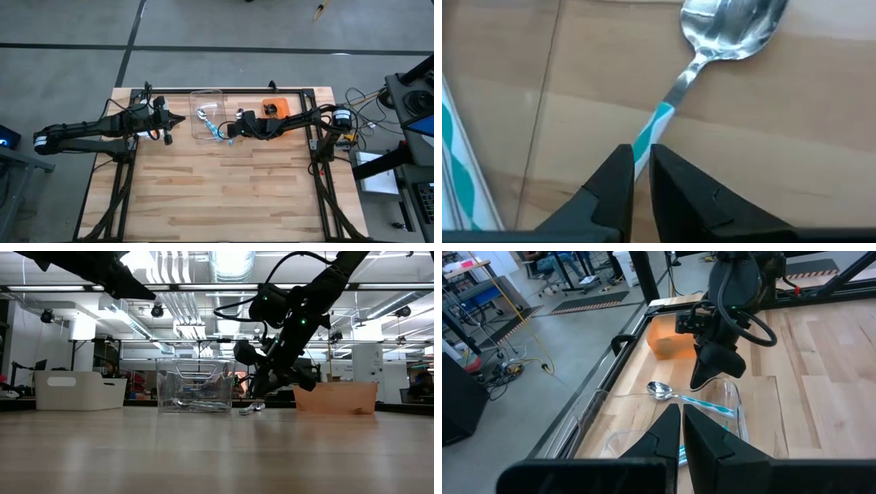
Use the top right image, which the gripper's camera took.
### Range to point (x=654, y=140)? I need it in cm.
14.0 cm

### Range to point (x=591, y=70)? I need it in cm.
16.5 cm

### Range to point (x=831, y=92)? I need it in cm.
14.1 cm

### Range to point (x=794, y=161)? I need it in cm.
13.7 cm

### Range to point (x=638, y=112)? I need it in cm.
15.5 cm

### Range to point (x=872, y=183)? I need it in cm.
13.1 cm

